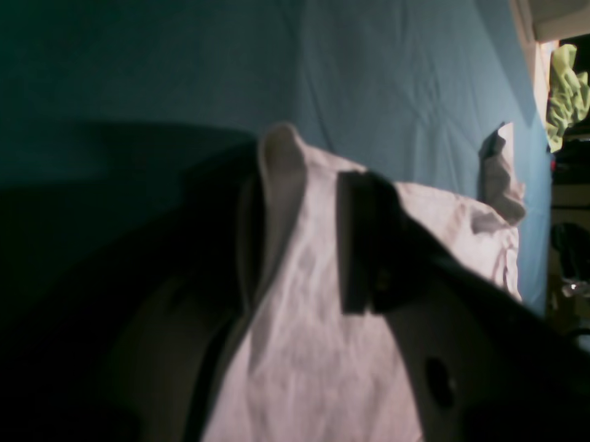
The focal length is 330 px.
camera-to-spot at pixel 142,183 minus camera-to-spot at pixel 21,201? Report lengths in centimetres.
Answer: 2.1 cm
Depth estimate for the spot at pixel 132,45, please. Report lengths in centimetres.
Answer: 10.5 cm
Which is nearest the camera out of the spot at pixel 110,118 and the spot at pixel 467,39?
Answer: the spot at pixel 110,118
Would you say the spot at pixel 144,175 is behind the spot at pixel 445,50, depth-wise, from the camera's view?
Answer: nope
